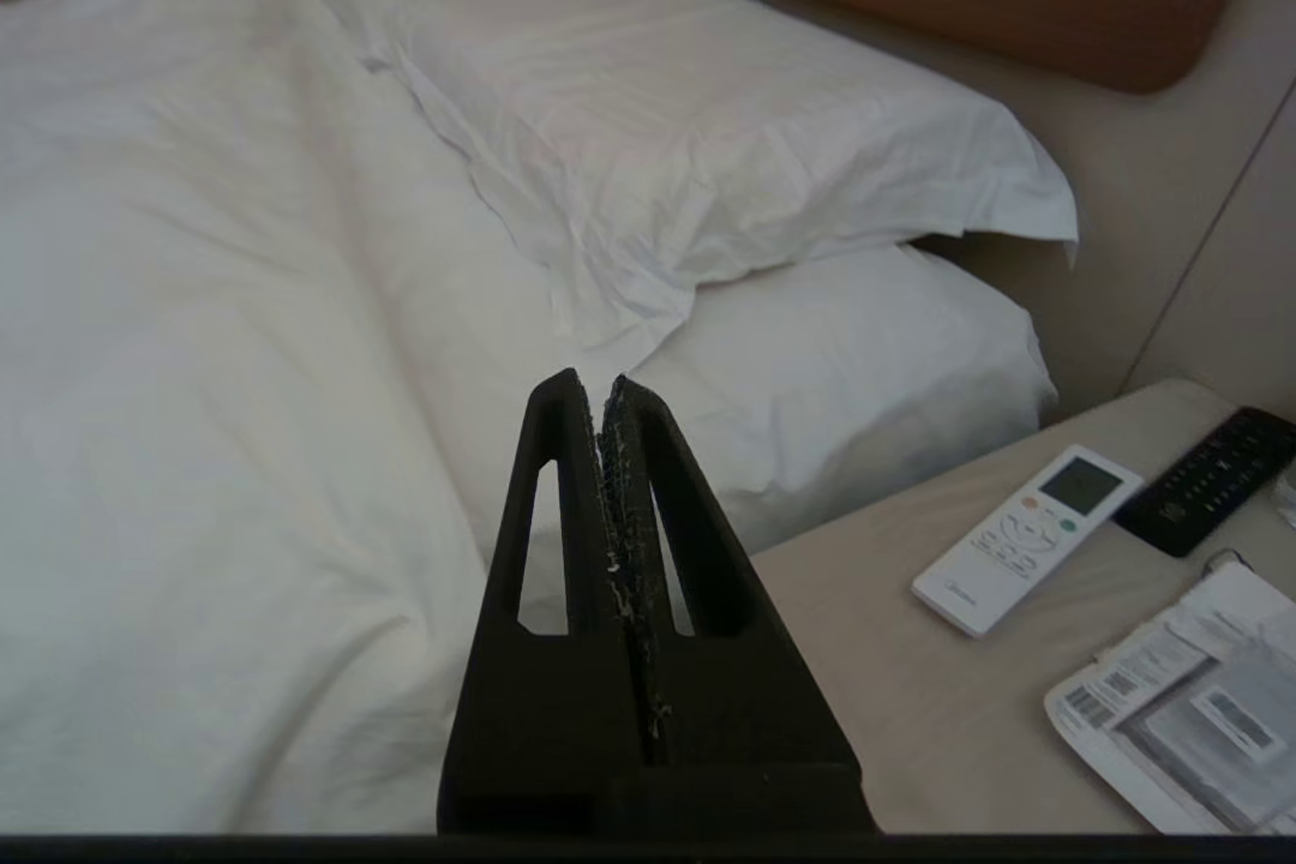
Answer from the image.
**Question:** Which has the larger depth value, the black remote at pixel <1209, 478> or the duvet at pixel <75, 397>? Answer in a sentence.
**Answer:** Out of the black remote at pixel <1209, 478> and the duvet at pixel <75, 397>, the one further from the camera is the black remote.

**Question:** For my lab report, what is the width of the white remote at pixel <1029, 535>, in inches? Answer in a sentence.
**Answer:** A gripper closing on the white remote at pixel <1029, 535> needs an opening of about 2.1 in.

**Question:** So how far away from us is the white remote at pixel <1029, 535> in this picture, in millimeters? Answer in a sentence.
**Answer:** Looking through the camera, the white remote at pixel <1029, 535> is about 527 mm away.

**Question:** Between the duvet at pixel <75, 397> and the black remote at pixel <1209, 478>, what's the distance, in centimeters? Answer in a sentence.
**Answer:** As the crow flies, the duvet at pixel <75, 397> to the black remote at pixel <1209, 478> is 76.8 cm.

